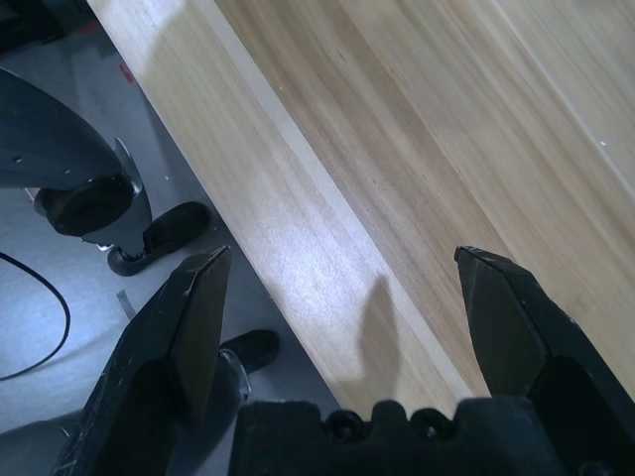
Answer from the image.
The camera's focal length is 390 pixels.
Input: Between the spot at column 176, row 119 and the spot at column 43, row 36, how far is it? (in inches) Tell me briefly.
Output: Approximately 31.5 in.
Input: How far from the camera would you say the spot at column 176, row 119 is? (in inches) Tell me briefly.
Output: That's 6.9 in.
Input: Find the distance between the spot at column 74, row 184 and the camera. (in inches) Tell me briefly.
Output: 14.0 in from the camera.
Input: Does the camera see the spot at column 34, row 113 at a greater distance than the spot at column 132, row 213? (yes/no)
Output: no
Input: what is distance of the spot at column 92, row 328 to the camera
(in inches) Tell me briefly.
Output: Somewhere near 26.8 in.
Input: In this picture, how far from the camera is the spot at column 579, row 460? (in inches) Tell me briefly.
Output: It's about 2.8 in away.
